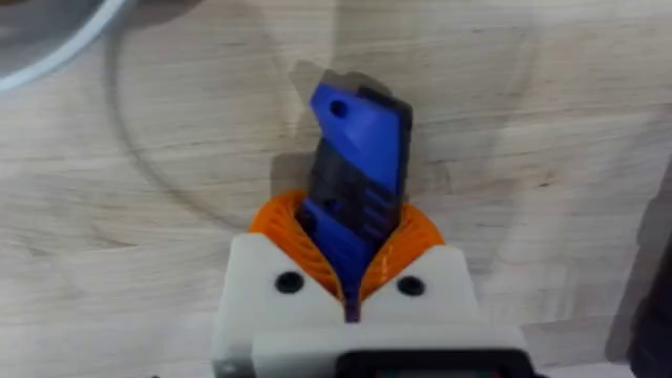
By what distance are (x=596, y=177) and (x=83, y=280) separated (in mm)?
289

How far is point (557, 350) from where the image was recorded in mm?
264

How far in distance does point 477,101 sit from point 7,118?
218 millimetres

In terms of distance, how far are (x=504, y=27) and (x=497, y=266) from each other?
13.4cm

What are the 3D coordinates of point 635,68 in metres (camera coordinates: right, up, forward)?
(0.142, 0.055, 0.185)

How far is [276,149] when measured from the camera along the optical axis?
0.621 ft

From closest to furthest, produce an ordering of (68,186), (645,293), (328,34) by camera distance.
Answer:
(328,34) < (68,186) < (645,293)

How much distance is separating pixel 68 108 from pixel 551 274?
0.275 m

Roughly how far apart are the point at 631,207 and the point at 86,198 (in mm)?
294

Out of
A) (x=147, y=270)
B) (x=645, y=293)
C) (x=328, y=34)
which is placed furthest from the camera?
(x=645, y=293)

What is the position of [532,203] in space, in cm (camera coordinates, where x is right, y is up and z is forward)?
(10.6, -1.1, 21.3)

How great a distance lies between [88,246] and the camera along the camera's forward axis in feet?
0.672

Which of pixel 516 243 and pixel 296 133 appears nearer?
pixel 296 133

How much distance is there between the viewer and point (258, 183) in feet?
0.643

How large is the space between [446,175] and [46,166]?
198 mm

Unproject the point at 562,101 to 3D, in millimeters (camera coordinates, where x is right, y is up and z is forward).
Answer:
(109, 41, 189)

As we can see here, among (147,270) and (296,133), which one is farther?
(147,270)

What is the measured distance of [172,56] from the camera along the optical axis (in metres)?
0.168

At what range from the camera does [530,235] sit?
222 millimetres

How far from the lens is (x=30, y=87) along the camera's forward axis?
170mm

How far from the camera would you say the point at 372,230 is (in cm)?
17.5

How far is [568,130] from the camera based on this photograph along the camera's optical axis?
19.6 cm

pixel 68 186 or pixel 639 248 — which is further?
pixel 639 248
